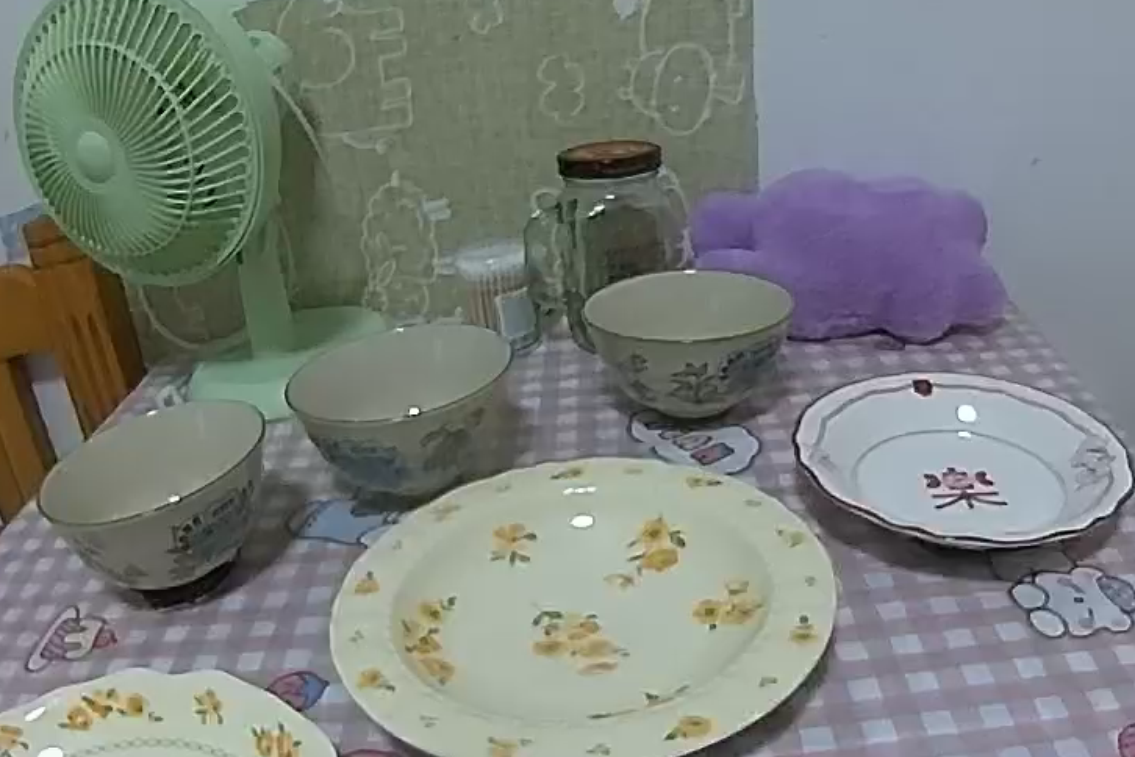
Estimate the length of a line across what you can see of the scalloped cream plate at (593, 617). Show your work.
Physical span ≈ 20.2 cm
Edge pixels: (332, 645), (836, 589)
Span in pixels = sqrt((836 - 332)^2 + (645 - 589)^2) = 507 px
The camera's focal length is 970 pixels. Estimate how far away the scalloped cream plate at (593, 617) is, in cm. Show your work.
Distance from the camera = focal length * physical span / span in pixels = 970 * 20.2 / 507 = 38.6 cm
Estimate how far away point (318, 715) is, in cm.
37.8
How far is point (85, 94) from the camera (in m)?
0.458
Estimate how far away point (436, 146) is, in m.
0.695
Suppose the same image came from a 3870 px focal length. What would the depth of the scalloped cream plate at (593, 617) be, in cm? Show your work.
Distance from the camera = focal length * physical span / span in pixels = 3870 * 20.2 / 507 = 154.2 cm
